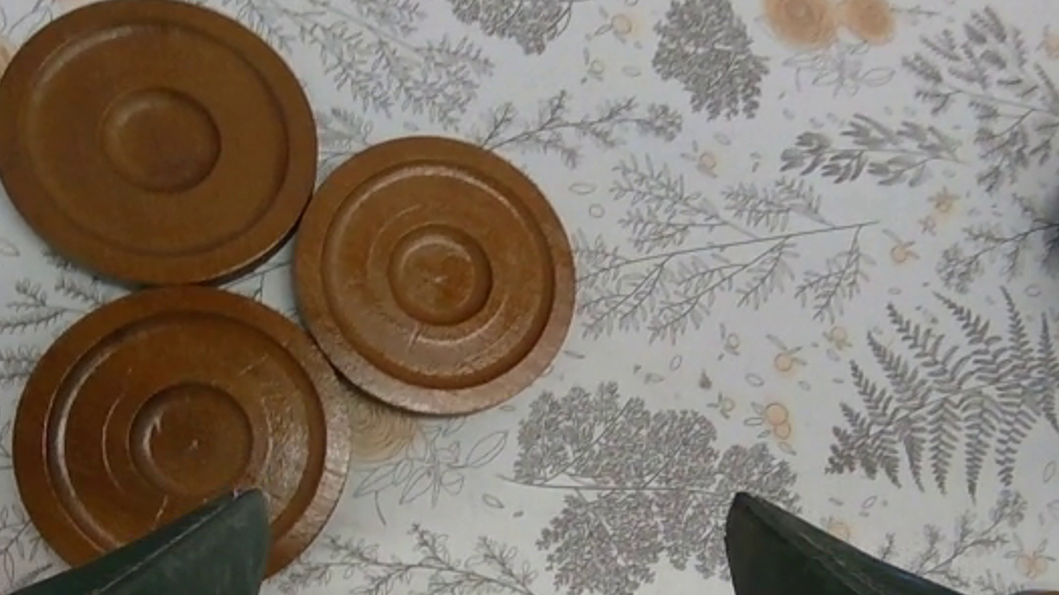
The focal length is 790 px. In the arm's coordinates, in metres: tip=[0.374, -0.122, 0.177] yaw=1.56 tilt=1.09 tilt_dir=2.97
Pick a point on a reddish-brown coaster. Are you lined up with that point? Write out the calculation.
Reddish-brown coaster: pixel (154, 142)
Spot straight below the gripper: (379, 539)
Error right in the image ≈ -0.089 m
Error up in the image ≈ 0.140 m
Image right, in the arm's axes = (cos(yaw), sin(yaw)) = (cos(1.56), sin(1.56)) = (0.011, 1.000)
Image up, in the arm's axes = (-sin(yaw), cos(yaw)) = (-1.000, 0.011)
Move = error right · image right + error up · image up = -0.089 · (0.011, 1.000) + 0.140 · (-1.000, 0.011) = (-0.141, -0.087) m
Target = tip + move = (0.374, -0.122) + (-0.141, -0.087) = (0.233, -0.209) m
Distance to move = √((-0.141)² + (-0.087)²) = 0.166 m
Lined up (within 0.02 m)? 0.166 ≥ 0.02, so no
